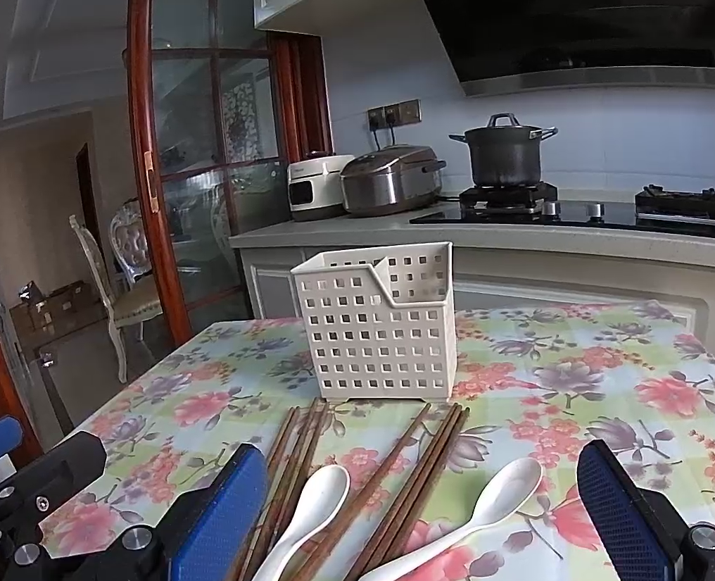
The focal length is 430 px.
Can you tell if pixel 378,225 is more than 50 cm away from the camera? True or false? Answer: True.
